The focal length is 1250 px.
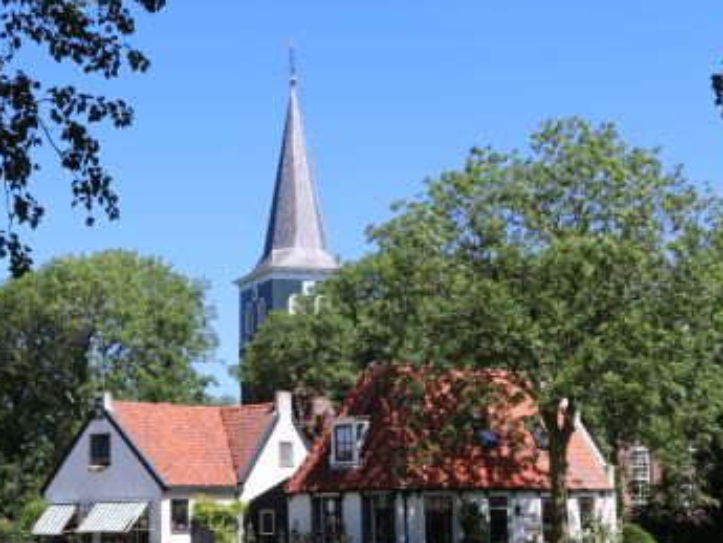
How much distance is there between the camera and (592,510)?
54966mm

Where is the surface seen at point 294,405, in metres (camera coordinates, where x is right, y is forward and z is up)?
(-4.20, 77.09, -8.31)

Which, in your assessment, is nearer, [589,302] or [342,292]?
[589,302]

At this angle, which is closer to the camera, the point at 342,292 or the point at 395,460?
the point at 395,460

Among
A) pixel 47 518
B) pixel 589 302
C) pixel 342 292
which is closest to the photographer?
pixel 589 302

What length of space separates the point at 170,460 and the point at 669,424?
79.5 feet

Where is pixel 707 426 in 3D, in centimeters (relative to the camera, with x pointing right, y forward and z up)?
(1204, 4583, -550)

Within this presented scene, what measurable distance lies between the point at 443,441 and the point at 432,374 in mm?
2418

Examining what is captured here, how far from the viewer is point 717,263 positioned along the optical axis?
42649 mm

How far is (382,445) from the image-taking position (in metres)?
52.7

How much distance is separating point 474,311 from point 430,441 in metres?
5.42

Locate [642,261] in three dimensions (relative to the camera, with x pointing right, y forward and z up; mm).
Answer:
(9103, 42653, 312)

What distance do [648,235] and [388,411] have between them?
41.6ft

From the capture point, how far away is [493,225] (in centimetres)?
4464

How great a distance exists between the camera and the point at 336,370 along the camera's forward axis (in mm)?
75360

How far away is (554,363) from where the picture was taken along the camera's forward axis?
43070 millimetres

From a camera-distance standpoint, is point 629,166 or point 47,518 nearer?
point 629,166

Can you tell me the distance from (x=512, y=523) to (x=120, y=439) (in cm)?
1880

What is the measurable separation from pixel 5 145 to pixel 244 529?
45.3 meters

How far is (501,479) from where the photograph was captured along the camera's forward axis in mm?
50267

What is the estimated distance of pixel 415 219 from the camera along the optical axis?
4521cm

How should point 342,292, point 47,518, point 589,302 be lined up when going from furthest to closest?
point 342,292 > point 47,518 > point 589,302

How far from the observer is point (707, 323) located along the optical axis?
44.2m
